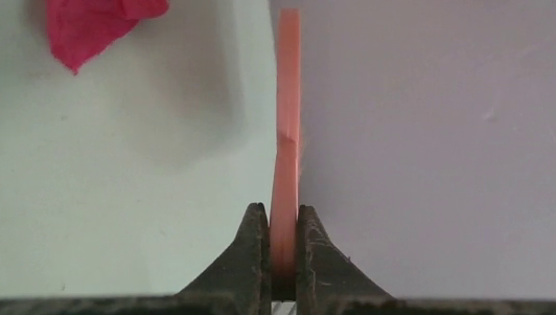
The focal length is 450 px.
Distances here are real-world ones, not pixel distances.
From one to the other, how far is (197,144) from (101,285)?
0.095 meters

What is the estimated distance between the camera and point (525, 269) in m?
0.398

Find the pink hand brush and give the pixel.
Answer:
[290, 117]

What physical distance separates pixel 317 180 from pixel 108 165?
0.273 m

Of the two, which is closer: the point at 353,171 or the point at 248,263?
the point at 248,263

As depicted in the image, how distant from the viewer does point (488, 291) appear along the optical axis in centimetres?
42.5

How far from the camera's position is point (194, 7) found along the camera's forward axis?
0.256 metres

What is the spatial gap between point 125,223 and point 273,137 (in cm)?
15.9

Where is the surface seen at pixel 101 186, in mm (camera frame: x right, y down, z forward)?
(-81, 14, 210)

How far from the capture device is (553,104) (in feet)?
1.078

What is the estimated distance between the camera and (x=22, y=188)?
0.176 m

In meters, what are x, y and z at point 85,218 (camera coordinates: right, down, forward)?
(-0.086, 0.027, 0.204)

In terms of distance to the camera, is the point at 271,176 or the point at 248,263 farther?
the point at 271,176

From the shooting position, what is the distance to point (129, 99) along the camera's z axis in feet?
0.720

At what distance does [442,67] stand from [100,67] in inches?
10.24

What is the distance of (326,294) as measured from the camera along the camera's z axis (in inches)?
2.98

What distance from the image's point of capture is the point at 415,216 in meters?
0.426

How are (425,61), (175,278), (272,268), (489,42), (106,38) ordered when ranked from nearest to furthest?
(272,268)
(106,38)
(175,278)
(489,42)
(425,61)
